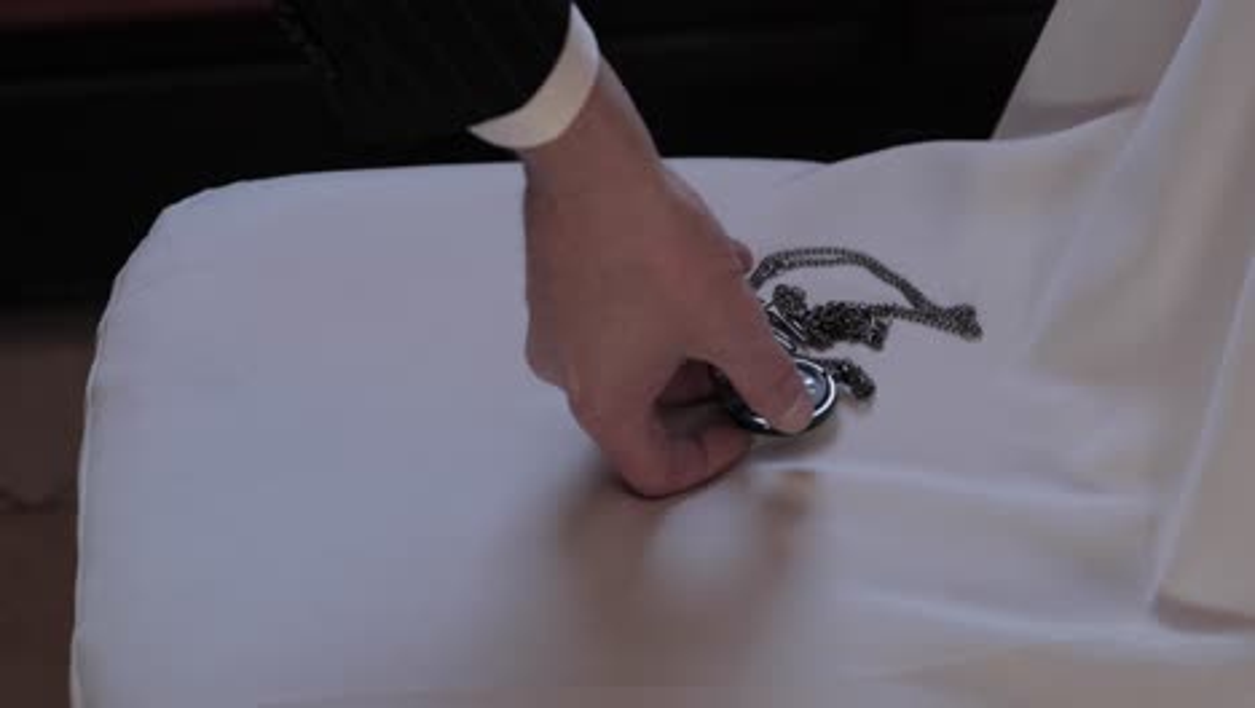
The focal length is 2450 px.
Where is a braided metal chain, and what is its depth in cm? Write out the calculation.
Pixel: (848, 312)
Endpoints: (749, 282), (980, 336)
Size in the image = √((980 − 749)² + (336 − 282)²) = 237 px
True size ≈ 11.5 cm
Distance from the camera = focal length × true size ÷ size in the image = 2450 × 11.5 ÷ 237 = 118.9 cm
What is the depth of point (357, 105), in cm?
100.4
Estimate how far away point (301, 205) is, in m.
1.334
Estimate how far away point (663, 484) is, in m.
1.080
